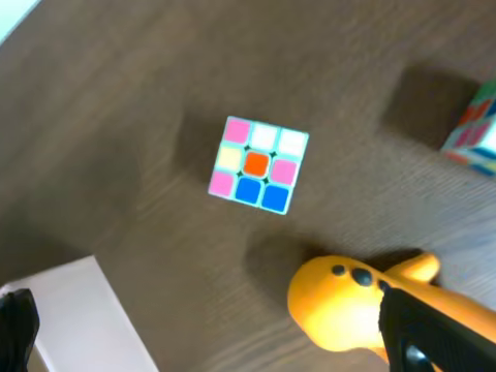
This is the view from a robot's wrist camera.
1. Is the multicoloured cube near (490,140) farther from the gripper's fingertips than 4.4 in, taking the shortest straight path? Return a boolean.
True
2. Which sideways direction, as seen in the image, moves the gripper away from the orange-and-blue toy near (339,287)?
Left
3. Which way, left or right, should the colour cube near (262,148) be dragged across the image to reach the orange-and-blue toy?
Right
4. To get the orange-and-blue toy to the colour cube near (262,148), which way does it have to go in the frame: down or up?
Up
